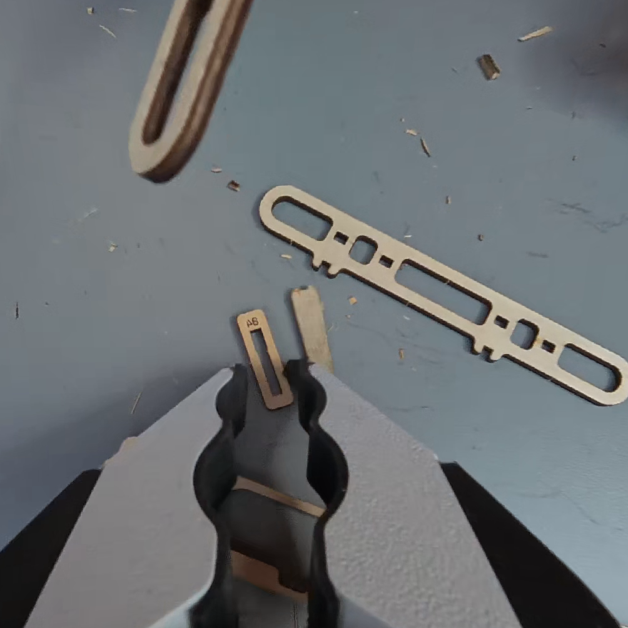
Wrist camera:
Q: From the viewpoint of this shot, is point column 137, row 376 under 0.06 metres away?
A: no
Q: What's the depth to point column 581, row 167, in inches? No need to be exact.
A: 8 inches
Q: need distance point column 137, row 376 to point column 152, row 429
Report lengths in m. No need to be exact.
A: 0.05 metres
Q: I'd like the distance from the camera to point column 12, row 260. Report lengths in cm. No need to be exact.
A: 16 centimetres
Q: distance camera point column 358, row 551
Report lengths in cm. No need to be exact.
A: 7 centimetres
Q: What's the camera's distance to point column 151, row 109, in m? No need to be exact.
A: 0.08 metres
